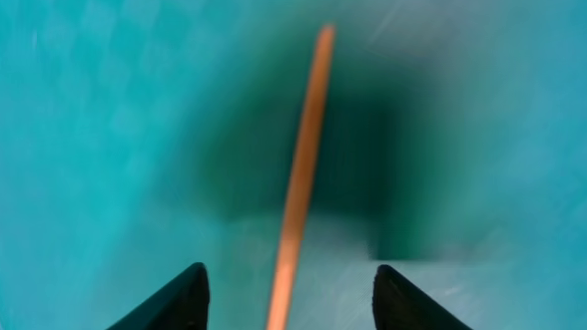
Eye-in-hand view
### Estimate how far from the lens the chopstick is.
Approximately 10.5 cm.

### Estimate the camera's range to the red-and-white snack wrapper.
No red-and-white snack wrapper in this image.

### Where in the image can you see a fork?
No fork in view.

### Depth estimate for pixel x=434, y=178, please.
Approximately 9.8 cm.

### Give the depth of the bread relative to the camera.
No bread in this image.

